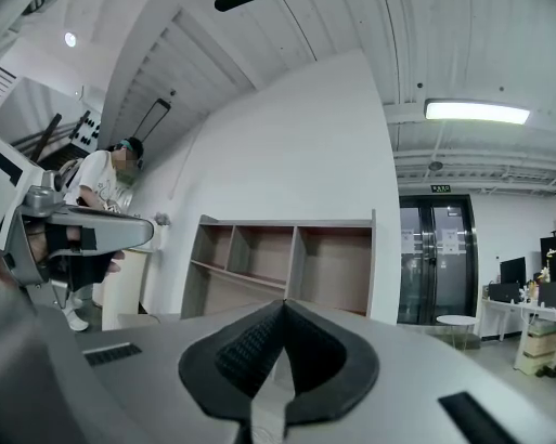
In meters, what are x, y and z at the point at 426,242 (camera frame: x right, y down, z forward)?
(2.866, 0.408, 2.483)

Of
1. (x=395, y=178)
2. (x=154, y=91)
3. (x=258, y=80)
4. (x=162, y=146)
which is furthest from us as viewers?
(x=162, y=146)

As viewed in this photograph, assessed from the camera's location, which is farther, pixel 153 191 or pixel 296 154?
pixel 153 191

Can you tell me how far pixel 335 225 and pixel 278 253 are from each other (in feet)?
1.056

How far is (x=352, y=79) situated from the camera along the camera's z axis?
0.848 m

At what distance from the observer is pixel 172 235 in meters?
1.356

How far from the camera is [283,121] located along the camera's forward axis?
40.64 inches

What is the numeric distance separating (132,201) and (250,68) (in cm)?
374.6

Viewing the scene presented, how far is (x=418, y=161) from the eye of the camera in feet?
6.332

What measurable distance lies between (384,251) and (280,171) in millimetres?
654

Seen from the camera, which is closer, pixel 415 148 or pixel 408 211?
pixel 415 148

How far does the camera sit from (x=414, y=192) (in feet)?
8.641

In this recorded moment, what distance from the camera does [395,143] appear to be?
6.253 ft

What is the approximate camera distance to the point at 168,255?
1301 millimetres

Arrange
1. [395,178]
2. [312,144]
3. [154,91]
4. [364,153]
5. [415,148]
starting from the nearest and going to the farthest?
[395,178], [364,153], [312,144], [154,91], [415,148]

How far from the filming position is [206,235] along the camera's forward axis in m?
0.940

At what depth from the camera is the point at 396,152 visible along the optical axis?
198.8cm

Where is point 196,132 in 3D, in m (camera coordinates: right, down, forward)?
(-1.126, -1.221, 1.954)

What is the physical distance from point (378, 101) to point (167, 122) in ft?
9.525

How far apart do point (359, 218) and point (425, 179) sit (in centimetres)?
310.8

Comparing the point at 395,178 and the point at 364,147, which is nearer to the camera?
the point at 395,178

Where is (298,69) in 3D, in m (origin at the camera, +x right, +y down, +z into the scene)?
(0.186, -1.469, 1.218)

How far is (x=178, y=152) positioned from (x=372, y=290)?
2.733m
